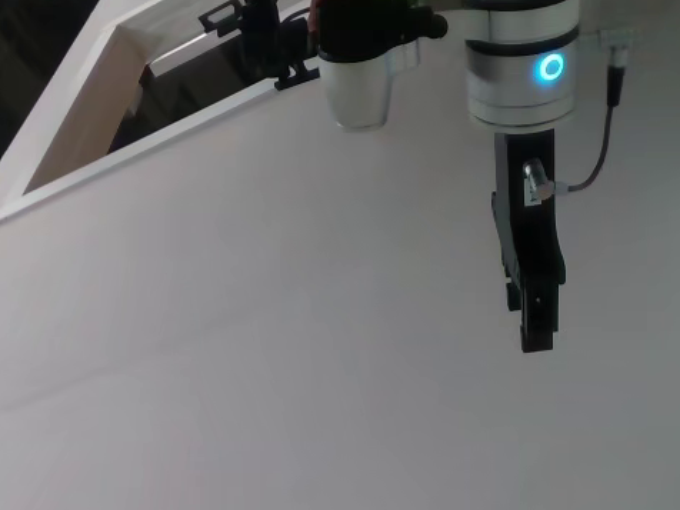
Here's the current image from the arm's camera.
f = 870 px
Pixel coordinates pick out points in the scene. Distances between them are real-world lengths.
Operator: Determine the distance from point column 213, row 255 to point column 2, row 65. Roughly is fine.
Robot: about 294 cm
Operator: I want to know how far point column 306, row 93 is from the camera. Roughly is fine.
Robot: about 138 cm
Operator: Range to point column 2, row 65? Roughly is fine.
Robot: about 371 cm
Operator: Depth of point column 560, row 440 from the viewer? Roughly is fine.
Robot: about 71 cm
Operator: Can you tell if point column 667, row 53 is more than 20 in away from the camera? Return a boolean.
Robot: true
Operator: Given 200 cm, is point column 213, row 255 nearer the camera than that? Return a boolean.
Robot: true
